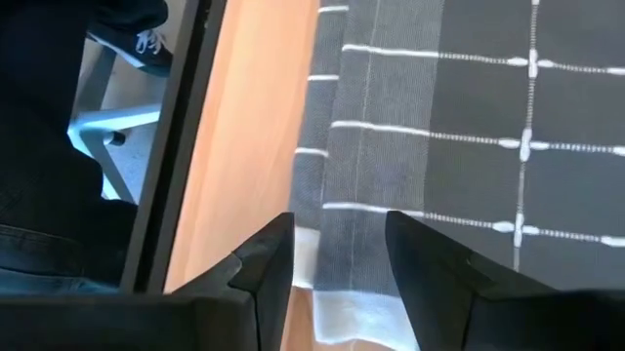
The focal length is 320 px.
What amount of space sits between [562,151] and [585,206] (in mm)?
20

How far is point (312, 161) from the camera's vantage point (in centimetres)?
12.1

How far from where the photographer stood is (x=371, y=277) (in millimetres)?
113

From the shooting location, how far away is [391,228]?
101 mm

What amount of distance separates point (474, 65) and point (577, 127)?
0.136 feet

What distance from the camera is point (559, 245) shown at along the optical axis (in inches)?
4.20

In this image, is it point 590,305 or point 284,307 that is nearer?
point 590,305

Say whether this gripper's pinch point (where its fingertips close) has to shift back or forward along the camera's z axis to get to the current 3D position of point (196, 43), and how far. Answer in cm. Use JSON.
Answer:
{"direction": "forward", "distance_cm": 2.9}

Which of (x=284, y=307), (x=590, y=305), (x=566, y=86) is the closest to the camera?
(x=590, y=305)

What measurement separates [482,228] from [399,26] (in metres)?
0.082

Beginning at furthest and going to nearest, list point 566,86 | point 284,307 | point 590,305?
point 566,86, point 284,307, point 590,305

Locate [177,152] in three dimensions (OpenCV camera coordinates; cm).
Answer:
(-5.5, -1.0, 13.0)

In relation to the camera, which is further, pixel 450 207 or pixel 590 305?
pixel 450 207

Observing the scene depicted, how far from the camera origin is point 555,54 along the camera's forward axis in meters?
0.115

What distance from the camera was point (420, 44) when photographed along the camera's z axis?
0.397 feet

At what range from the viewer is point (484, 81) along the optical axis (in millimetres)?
117

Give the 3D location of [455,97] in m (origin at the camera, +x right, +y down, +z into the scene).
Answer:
(0.054, -0.030, 0.118)

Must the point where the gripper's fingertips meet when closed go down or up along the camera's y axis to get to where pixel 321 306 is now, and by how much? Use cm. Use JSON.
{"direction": "down", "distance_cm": 2.8}

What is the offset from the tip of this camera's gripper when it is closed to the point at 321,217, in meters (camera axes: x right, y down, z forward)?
(-0.007, -0.003, 0.007)

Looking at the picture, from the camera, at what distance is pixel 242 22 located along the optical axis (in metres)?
0.135

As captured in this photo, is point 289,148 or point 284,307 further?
point 289,148

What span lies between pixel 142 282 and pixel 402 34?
14.1 cm

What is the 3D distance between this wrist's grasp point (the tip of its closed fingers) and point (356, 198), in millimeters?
15

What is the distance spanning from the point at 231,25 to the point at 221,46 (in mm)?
10

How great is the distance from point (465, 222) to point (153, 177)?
0.398ft

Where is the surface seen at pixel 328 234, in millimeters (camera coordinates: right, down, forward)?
(6, 21, 115)

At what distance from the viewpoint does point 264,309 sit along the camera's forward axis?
6.2 centimetres
